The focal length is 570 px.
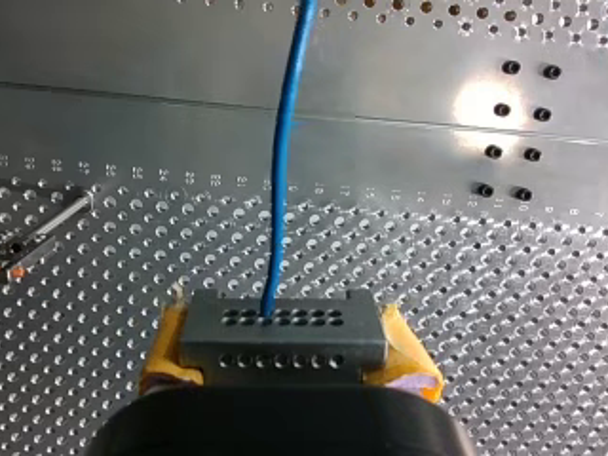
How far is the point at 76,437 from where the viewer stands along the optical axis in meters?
0.491

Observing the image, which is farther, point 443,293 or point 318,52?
point 443,293

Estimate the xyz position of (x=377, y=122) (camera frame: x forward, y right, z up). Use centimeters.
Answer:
(43.1, 5.4, 7.8)

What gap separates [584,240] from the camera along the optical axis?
0.466 metres

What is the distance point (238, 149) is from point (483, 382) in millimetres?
288

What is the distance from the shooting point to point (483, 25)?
1.366 ft

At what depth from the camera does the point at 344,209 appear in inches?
17.64

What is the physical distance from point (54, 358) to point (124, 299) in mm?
82

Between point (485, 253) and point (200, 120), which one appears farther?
point (485, 253)

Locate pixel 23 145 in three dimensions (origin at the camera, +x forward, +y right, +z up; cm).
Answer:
(42.0, -20.9, 6.2)

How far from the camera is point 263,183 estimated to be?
0.438 m

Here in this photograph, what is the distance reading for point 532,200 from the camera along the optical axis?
455 mm

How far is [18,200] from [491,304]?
1.263 ft

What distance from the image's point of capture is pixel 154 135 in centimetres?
42.4

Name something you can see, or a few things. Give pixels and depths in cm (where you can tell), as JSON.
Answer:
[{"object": "blue cable", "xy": [282, 171]}, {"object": "small orange-tipped clip", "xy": [19, 249], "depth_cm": 31.8}, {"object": "grey rectangular connector", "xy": [284, 333]}, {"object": "perforated table", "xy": [534, 312], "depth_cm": 48.2}]

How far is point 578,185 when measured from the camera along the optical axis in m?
0.453

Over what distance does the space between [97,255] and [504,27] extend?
0.346m
